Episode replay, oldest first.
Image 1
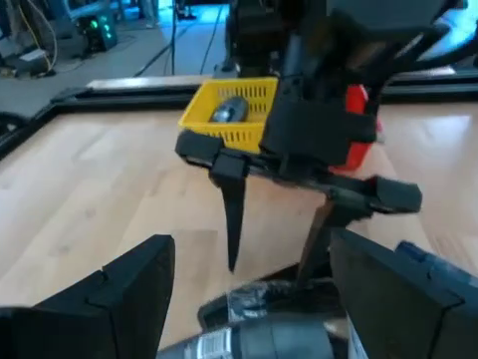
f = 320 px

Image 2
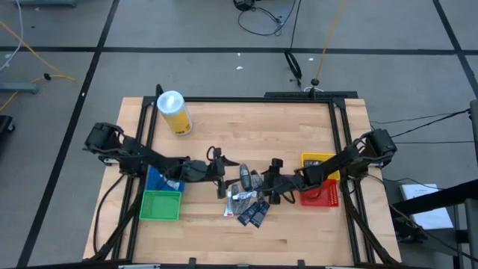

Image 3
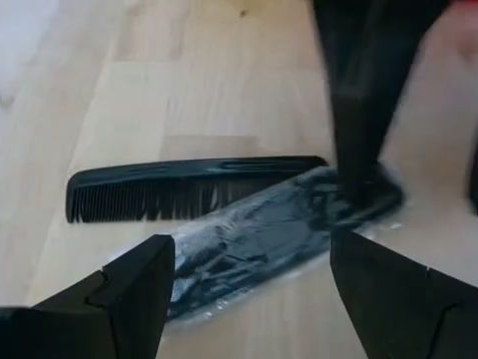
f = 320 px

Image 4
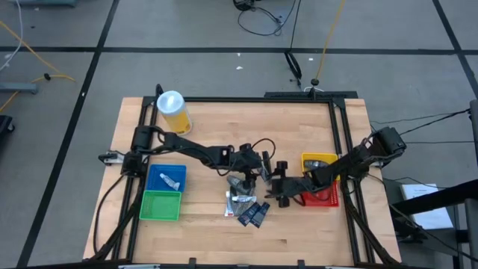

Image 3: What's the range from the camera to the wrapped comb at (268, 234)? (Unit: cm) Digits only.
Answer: 14
